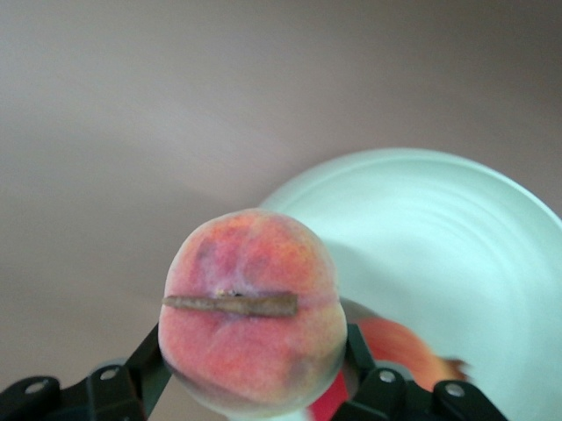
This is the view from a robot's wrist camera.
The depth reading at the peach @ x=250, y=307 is 0.12 metres.
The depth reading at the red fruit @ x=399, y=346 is 0.19 metres.
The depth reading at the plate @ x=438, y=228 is 0.22 metres.
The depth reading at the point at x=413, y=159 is 0.22 metres.
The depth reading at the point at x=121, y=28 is 0.24 metres.
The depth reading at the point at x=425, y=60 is 0.23 metres.
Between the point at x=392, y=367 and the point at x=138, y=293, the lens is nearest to the point at x=392, y=367.
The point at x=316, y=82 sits 0.23 metres from the camera.
